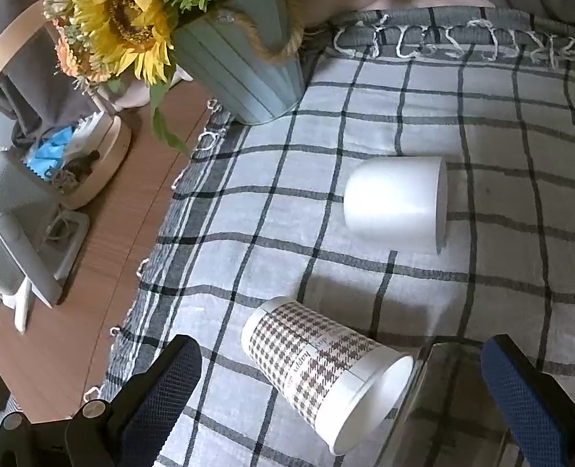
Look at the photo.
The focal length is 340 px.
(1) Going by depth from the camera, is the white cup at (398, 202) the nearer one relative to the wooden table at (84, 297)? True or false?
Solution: True.
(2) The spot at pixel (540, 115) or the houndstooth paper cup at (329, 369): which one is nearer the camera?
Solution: houndstooth paper cup at (329, 369)
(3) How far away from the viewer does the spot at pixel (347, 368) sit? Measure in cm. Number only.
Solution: 16.2
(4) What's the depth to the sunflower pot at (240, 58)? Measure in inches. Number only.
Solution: 11.6
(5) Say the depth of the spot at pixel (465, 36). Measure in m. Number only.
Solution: 0.309
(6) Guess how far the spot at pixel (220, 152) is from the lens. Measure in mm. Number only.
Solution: 392
